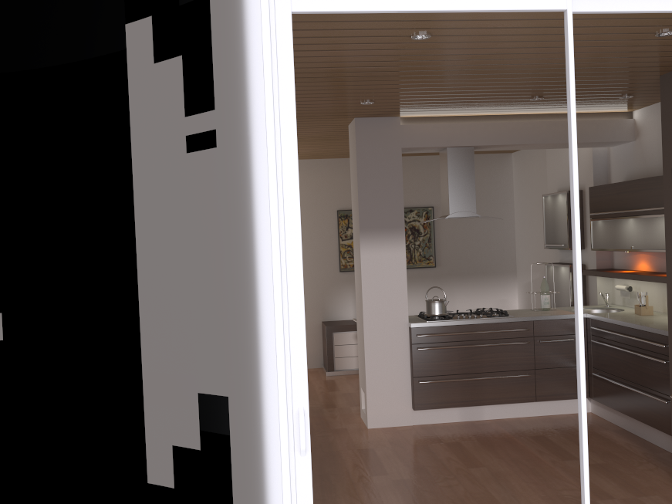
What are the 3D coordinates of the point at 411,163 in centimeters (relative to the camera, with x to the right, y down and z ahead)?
(99, -116, 897)

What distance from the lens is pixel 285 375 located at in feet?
7.95

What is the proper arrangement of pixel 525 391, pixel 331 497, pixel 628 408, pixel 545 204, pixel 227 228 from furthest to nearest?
pixel 545 204, pixel 525 391, pixel 628 408, pixel 331 497, pixel 227 228

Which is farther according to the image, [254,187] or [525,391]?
[525,391]

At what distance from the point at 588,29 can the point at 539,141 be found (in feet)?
8.44

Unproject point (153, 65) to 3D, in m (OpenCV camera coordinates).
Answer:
(-0.63, -0.64, 2.35)

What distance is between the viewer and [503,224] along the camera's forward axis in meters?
9.13

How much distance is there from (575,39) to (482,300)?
567 cm

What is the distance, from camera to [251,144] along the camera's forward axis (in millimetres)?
2392

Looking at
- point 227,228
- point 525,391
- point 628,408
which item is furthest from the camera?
point 525,391

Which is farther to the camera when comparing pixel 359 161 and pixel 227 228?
pixel 359 161

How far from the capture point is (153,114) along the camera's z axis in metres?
2.35

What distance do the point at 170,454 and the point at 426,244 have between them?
22.6 ft

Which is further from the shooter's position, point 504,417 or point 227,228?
point 504,417

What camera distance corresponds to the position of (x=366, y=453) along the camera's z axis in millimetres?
5287

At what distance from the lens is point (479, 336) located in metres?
5.99

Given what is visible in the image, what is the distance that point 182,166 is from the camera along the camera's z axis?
237 cm

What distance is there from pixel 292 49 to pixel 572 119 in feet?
3.50

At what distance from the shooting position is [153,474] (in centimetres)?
237

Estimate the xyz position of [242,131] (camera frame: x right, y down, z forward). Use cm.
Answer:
(-33, -42, 239)

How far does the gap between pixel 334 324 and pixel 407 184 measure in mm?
2082

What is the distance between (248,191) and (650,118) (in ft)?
15.7

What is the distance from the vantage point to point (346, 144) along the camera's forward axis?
7587 millimetres
